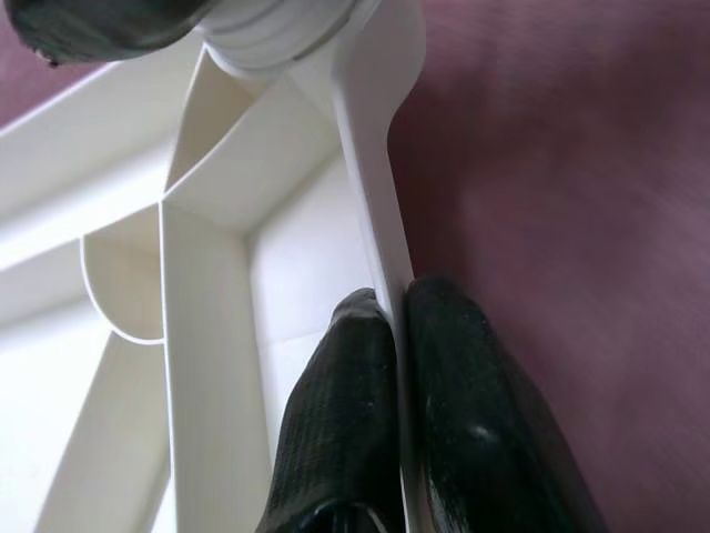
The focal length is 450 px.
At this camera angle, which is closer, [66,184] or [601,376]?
[601,376]

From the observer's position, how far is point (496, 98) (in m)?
0.16

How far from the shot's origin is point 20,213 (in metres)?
0.24

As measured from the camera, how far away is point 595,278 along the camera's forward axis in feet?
0.42

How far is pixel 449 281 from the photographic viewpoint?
0.272ft

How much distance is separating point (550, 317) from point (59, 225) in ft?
0.79

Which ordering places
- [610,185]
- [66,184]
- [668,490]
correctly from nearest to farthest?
1. [668,490]
2. [610,185]
3. [66,184]

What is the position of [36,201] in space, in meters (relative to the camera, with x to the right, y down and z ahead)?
(-0.172, -0.036, 0.236)

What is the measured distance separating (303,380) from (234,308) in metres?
0.09

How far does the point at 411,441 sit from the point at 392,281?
0.03 meters

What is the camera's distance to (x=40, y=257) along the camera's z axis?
0.580 ft

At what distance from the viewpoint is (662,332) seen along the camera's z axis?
0.382ft

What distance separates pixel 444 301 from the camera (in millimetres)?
75

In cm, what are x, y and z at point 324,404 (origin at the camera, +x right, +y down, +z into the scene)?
(-0.5, 1.9, 6.1)

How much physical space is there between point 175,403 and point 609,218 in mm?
136

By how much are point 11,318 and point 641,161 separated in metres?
0.29

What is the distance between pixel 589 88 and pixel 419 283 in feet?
0.36

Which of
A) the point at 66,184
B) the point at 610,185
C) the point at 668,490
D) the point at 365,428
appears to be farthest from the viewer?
the point at 66,184

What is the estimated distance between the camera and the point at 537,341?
0.13m

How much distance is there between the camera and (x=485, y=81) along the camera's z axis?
16.6 centimetres

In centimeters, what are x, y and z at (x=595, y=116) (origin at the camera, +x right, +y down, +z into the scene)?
(7.6, -4.9, 14.3)

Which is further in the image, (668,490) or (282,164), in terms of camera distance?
(282,164)

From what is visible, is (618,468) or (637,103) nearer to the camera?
(618,468)
